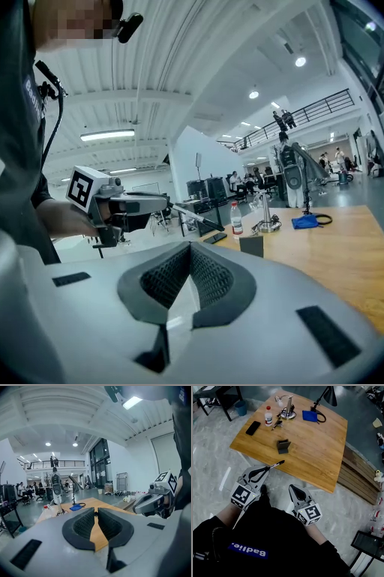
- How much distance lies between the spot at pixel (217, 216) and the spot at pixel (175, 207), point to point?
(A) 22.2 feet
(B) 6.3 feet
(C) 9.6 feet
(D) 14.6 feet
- B
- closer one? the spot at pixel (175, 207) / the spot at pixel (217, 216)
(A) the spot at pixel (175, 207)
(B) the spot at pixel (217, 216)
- A
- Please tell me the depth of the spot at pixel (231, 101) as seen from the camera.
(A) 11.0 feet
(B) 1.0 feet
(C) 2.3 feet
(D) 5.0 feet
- A
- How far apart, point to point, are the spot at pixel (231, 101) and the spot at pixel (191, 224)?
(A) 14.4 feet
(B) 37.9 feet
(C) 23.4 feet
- A
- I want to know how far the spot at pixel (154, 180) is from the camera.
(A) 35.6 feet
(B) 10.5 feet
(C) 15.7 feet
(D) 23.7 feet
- C
